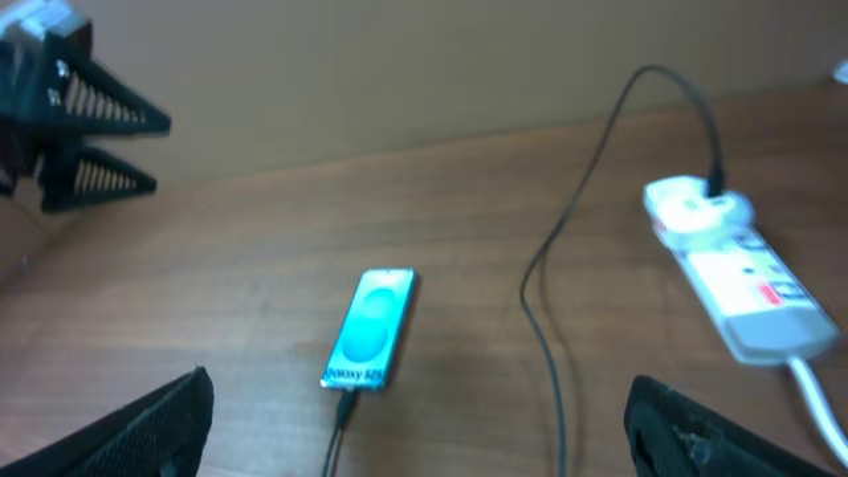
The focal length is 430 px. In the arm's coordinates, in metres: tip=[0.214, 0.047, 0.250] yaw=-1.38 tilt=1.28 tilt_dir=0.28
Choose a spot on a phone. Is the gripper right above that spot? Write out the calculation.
Phone: at (358, 369)
Going straight down, the gripper lands: below the image
Offset right in the image ≈ -0.135 m
Offset up in the image ≈ 0.175 m
Image right, in the arm's axes = (cos(yaw), sin(yaw)) = (cos(-1.38), sin(-1.38)) = (0.190, -0.982)
Image up, in the arm's axes = (-sin(yaw), cos(yaw)) = (0.982, 0.190)
Move = offset right * image right + offset up * image up = -0.135 * (0.190, -0.982) + 0.175 * (0.982, 0.190) = (0.146, 0.166) m
Goal = tip + move = (0.214, 0.047) + (0.146, 0.166) = (0.360, 0.213) m
Length of the move = sqrt(0.146^2 + 0.166^2) = 0.221 m
Lined up (within 0.02 m)? 0.221 >= 0.02, so no
